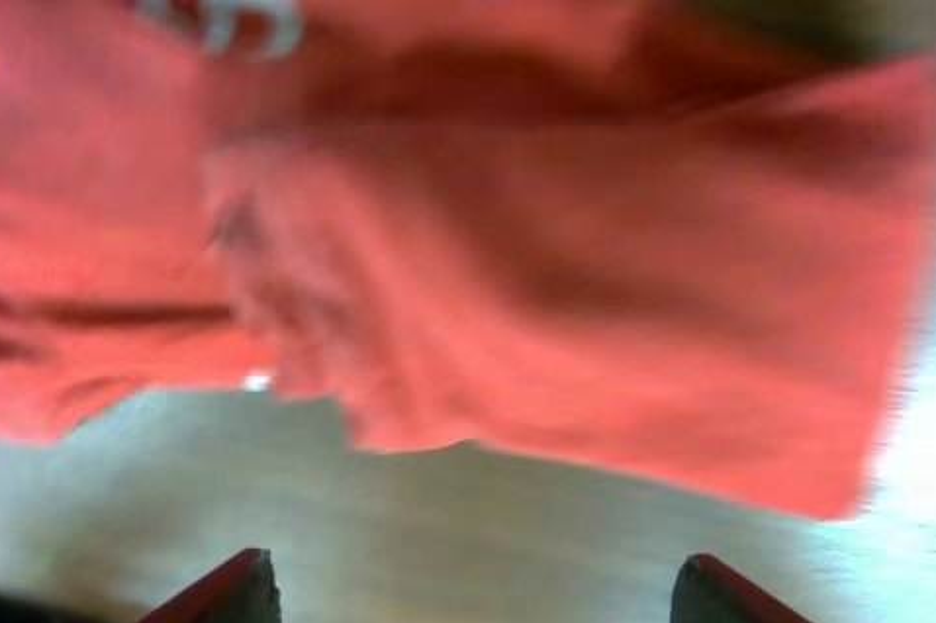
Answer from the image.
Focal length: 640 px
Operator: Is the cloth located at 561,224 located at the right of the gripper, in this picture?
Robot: yes
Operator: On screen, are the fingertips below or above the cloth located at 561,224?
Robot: below
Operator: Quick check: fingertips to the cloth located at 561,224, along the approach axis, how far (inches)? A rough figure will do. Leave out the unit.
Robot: 4
